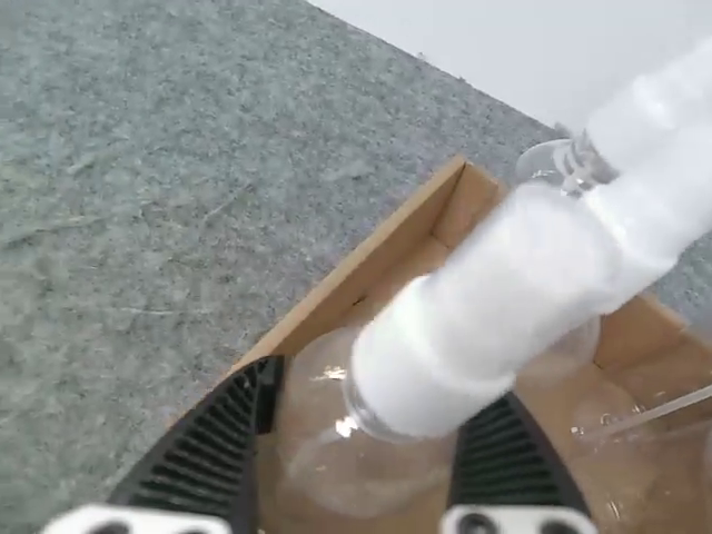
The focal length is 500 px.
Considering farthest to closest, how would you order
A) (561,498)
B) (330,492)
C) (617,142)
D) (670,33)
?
(670,33), (617,142), (330,492), (561,498)

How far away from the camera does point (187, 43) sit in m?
0.346

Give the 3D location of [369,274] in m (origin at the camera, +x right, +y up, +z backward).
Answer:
(0.002, -0.003, -0.253)

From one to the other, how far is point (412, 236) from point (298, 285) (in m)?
0.069

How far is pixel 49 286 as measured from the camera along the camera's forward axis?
234mm

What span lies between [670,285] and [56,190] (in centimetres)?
39.0

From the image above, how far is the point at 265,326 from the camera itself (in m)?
0.255

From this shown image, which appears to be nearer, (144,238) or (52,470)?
(52,470)

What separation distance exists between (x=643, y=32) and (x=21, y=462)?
1.373 feet

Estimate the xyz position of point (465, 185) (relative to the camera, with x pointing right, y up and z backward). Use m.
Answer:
(0.057, 0.047, -0.288)

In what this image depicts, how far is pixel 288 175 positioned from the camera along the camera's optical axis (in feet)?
1.024

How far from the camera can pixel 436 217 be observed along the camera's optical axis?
30.2 centimetres

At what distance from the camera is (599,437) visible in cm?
26.7

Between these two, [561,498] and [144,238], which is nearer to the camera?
[561,498]

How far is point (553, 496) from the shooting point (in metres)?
0.084

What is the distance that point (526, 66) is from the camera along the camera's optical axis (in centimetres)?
38.5

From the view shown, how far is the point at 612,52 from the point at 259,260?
0.931 feet
